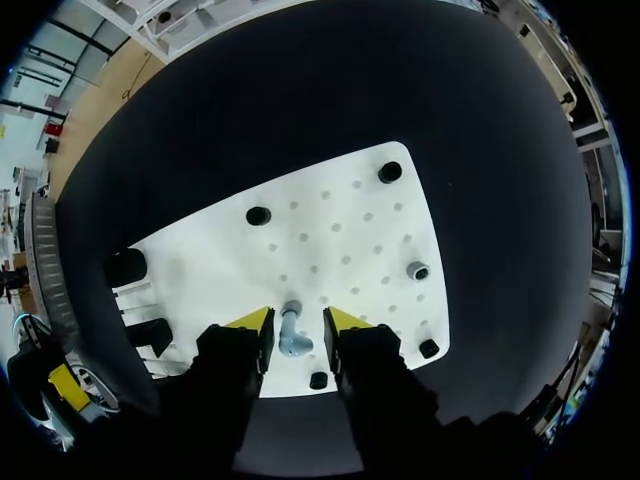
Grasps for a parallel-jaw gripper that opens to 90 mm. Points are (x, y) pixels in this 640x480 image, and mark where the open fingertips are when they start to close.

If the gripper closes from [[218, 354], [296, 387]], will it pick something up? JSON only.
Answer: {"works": false, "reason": "misses"}

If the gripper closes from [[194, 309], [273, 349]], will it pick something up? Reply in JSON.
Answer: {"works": false, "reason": "misses"}

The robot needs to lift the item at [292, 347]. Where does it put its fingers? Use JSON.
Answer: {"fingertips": [[276, 338], [317, 305]]}

